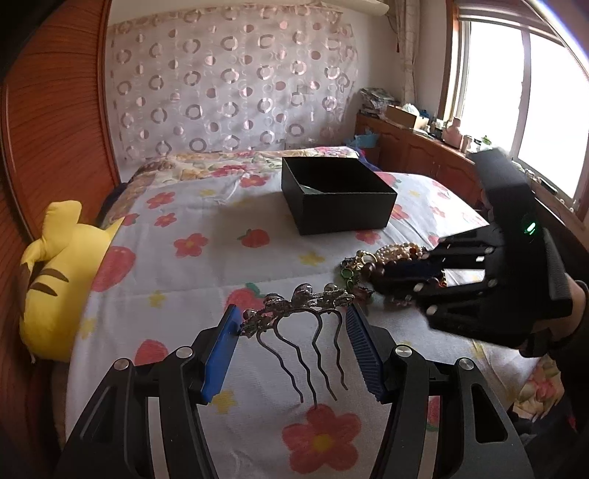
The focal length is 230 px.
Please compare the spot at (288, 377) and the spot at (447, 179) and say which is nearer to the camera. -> spot at (288, 377)
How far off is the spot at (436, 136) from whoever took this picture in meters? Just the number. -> 1.43
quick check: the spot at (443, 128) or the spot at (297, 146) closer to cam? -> spot at (443, 128)
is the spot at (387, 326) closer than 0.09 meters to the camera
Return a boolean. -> false
